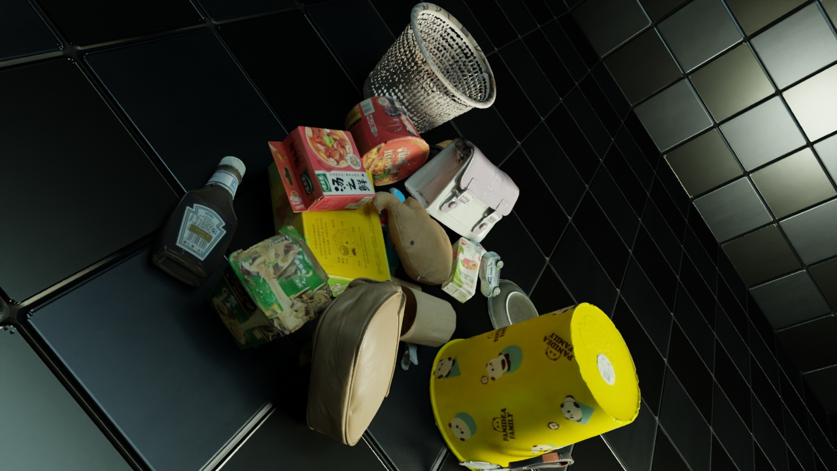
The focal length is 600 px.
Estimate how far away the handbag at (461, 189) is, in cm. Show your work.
Edges: (433, 157), (496, 223)
Real size ≈ 17.0 cm
Size in pixels = √((496 − 433)² + (223 − 157)²) = 91 px
Depth = focal length × real size ÷ size in pixels = 600 × 17.0 ÷ 91 = 112.1 cm
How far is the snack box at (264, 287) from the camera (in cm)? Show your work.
Edges: (221, 319), (316, 258)
Real size ≈ 13.9 cm
Size in pixels = √((316 − 221)² + (319 − 258)²) = 113 px
Depth = focal length × real size ÷ size in pixels = 600 × 13.9 ÷ 113 = 73.8 cm
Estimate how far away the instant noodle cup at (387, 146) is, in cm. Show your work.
Edges: (364, 99), (408, 177)
Real size ≈ 15.6 cm
Size in pixels = √((408 − 364)² + (177 − 99)²) = 90 px
Depth = focal length × real size ÷ size in pixels = 600 × 15.6 ÷ 90 = 104.0 cm
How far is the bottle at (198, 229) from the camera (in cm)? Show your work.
Edges: (240, 159), (170, 276)
Real size ≈ 17.5 cm
Size in pixels = √((240 − 170)² + (276 − 159)²) = 136 px
Depth = focal length × real size ÷ size in pixels = 600 × 17.5 ÷ 136 = 77.2 cm
